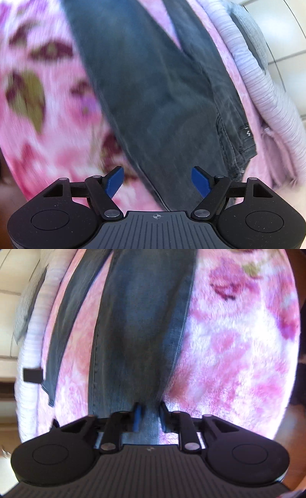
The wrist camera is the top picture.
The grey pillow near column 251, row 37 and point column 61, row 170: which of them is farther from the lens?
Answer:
grey pillow near column 251, row 37
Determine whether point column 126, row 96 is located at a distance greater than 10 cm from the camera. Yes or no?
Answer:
yes
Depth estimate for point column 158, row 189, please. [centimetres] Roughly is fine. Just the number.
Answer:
21
